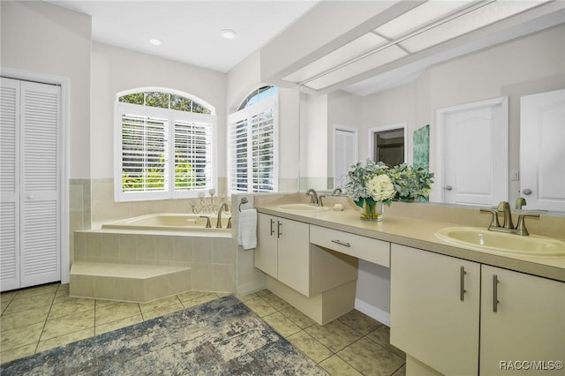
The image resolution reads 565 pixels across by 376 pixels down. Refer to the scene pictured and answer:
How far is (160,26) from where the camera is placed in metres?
3.01

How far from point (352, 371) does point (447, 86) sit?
1.77 m

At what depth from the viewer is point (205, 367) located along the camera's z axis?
1509 mm

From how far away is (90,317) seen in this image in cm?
205

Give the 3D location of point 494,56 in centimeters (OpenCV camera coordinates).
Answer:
(112, -70, 135)

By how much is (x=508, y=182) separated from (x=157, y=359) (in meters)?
2.24

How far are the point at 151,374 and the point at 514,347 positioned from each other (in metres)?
1.73

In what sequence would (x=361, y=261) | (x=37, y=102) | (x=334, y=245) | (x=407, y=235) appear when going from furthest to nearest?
1. (x=37, y=102)
2. (x=361, y=261)
3. (x=334, y=245)
4. (x=407, y=235)

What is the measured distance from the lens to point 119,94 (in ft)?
11.5

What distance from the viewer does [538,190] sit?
1.27 metres

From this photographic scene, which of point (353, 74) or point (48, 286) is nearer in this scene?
point (353, 74)

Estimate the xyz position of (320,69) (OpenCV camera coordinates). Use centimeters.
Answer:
(35, -109, 235)

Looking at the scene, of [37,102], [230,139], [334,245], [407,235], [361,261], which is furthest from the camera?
[230,139]

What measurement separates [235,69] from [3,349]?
13.0 feet

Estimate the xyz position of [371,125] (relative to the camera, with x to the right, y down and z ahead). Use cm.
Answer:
(67, -47, 194)

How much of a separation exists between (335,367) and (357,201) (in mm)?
1007

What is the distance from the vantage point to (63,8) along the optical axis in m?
2.67

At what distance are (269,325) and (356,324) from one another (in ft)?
2.20

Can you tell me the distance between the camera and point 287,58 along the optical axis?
2486 millimetres

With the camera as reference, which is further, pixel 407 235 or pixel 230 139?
pixel 230 139

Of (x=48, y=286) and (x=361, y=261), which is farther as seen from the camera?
(x=48, y=286)

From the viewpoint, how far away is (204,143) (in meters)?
4.23

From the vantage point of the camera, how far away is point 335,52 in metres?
2.08
